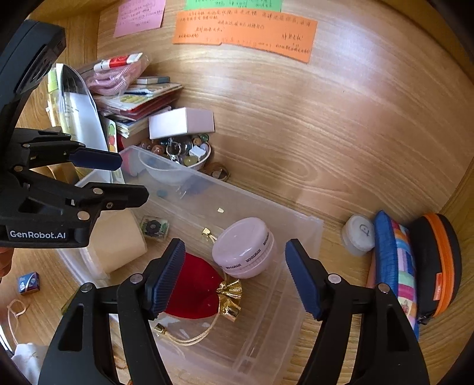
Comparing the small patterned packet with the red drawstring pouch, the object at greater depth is the small patterned packet.
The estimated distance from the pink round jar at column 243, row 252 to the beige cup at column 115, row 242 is 4.6 in.
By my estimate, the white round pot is 8.9 in from the camera.
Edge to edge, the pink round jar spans 2.2 in.
